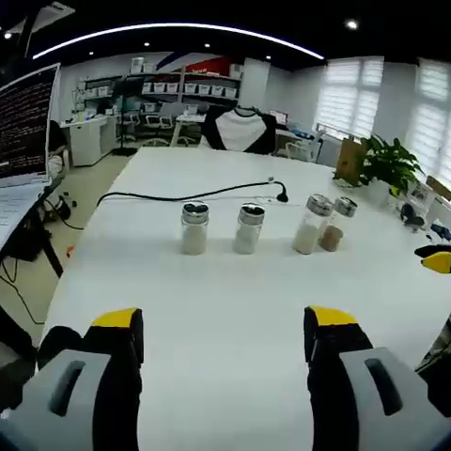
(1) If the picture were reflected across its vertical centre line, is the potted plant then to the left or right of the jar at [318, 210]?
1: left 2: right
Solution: 1
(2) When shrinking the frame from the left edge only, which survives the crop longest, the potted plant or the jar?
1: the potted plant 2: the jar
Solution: 1
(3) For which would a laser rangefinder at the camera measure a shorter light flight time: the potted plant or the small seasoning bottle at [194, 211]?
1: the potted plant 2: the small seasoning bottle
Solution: 2
